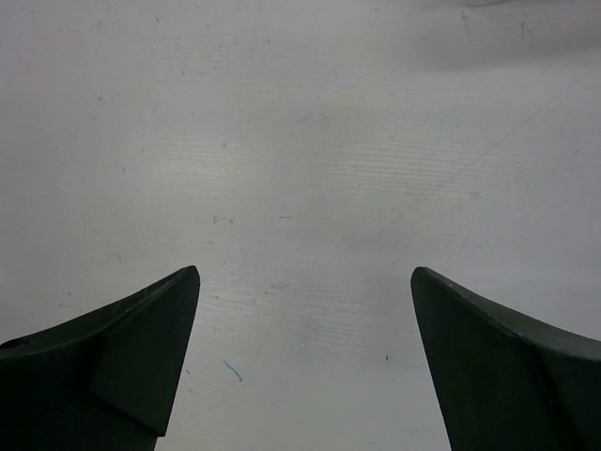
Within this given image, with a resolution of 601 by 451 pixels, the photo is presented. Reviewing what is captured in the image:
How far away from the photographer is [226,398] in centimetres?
33.1

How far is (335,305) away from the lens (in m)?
0.307

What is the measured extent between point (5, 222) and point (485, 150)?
0.454m

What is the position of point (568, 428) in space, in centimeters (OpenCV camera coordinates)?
(4.4, 3.4, 6.2)

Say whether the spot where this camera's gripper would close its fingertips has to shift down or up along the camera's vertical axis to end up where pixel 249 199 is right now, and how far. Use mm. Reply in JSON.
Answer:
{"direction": "up", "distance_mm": 45}

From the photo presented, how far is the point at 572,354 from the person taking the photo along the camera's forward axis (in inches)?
2.65

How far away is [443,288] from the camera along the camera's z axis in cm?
12.0

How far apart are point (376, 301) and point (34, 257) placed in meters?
0.336

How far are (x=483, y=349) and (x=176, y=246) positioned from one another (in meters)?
0.293

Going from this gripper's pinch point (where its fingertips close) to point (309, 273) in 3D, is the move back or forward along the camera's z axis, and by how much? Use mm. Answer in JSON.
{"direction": "forward", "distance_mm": 161}

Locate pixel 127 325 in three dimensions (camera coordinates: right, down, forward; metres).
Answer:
(-0.044, 0.023, 0.090)

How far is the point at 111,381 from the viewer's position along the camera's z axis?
8.3 centimetres

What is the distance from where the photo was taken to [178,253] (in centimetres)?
33.3

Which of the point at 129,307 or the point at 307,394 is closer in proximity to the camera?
the point at 129,307

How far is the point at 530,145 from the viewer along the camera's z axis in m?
0.273

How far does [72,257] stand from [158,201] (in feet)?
0.356

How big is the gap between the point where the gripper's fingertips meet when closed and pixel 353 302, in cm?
16.5

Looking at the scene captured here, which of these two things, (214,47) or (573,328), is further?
(214,47)

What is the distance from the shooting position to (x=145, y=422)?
10.1cm

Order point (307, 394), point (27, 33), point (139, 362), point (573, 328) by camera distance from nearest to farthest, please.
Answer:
point (139, 362) < point (573, 328) < point (307, 394) < point (27, 33)

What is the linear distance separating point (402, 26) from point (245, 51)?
0.130 m

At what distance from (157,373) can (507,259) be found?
0.859 ft

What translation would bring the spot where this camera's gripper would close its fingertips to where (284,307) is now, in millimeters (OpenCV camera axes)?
(-19, 47, 167)

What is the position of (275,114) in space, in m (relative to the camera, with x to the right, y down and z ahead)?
(-0.027, -0.098, 0.309)

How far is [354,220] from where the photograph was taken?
0.301m

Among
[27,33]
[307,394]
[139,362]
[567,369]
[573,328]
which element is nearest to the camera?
[567,369]

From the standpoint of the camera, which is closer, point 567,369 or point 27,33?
point 567,369
